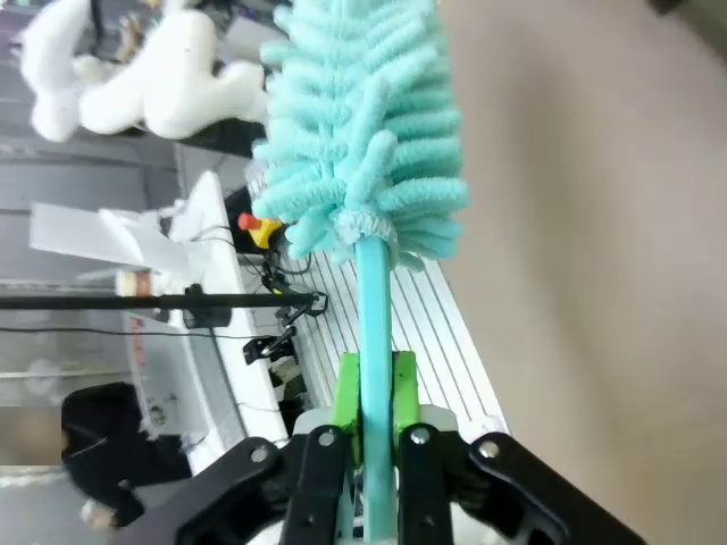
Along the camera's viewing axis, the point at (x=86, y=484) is 1253 millimetres out.
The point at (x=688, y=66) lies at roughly 272 millimetres from the camera.
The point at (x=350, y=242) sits 124 millimetres from the camera.
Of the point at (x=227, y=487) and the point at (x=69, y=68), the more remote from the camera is the point at (x=69, y=68).
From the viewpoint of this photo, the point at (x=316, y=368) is 867 millimetres away.
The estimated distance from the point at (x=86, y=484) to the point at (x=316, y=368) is 1279 millimetres.
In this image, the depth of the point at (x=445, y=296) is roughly 647 millimetres.
